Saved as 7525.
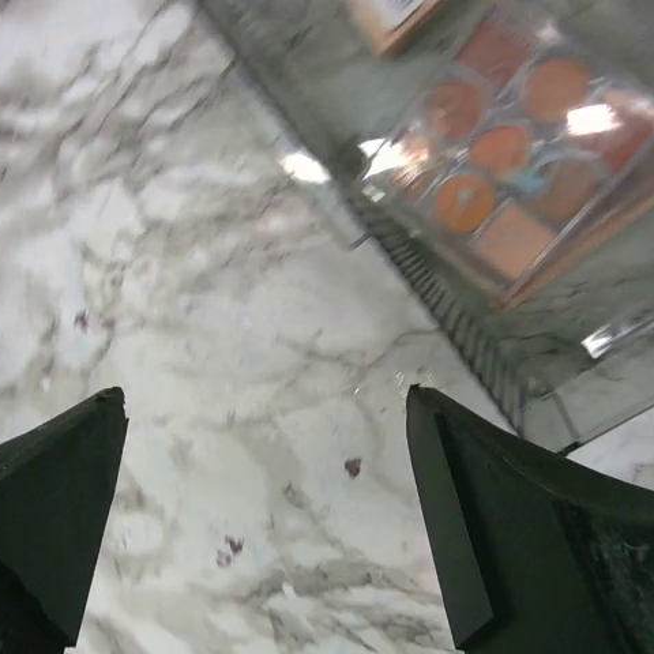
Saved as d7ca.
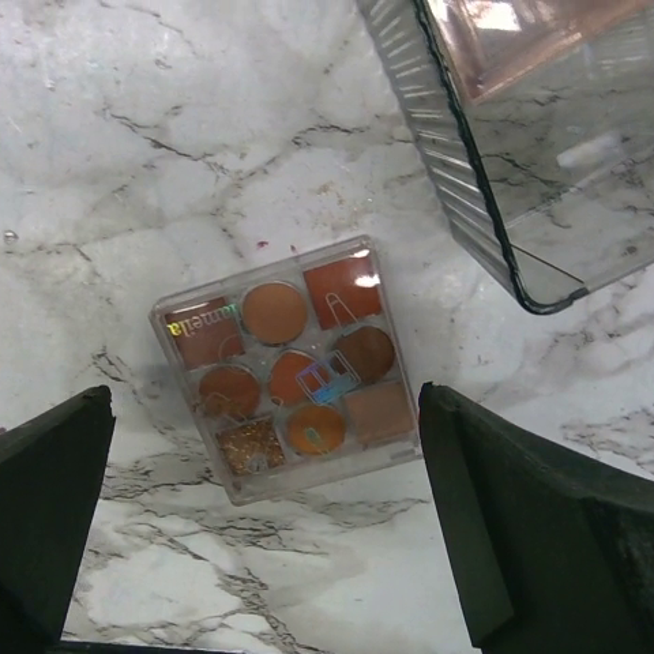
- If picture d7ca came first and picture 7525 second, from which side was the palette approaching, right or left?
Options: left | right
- left
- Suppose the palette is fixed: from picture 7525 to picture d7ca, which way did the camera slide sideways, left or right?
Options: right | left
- right
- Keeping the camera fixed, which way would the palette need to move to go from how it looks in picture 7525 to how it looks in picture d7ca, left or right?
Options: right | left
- left
